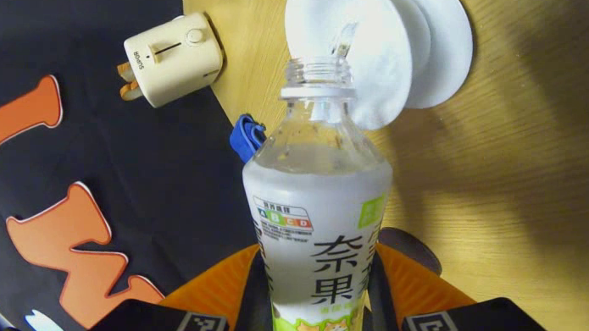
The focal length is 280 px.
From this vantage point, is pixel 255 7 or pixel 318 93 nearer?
pixel 318 93

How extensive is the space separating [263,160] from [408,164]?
156 mm

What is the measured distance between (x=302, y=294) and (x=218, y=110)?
58.8 cm

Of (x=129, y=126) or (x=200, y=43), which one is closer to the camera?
(x=200, y=43)

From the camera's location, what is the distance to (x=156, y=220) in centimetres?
51.7

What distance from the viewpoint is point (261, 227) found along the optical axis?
0.103m

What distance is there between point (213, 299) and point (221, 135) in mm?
561

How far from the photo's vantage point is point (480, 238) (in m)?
0.181

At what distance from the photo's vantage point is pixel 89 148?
481 millimetres

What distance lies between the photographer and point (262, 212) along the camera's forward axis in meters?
0.097

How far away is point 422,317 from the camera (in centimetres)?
7.1

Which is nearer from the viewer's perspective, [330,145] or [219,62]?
[330,145]

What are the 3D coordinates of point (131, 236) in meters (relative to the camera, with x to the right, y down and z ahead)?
(-0.346, 0.181, 0.486)

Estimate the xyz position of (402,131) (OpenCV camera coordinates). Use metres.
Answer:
(0.085, -0.029, 0.199)

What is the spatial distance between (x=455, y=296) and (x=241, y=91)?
45.4cm

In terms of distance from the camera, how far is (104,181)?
485 millimetres

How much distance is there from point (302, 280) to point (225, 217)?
51.4 cm

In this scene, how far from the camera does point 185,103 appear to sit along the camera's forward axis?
0.591 m

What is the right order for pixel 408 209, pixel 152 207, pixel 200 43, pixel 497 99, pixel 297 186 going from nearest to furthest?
1. pixel 297 186
2. pixel 497 99
3. pixel 408 209
4. pixel 200 43
5. pixel 152 207

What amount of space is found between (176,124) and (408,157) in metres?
0.528

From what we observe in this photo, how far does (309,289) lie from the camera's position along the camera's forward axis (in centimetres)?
10.4

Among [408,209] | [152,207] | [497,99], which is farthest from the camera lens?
[152,207]

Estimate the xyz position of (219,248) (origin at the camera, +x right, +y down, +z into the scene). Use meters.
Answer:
(-0.166, 0.212, 0.563)
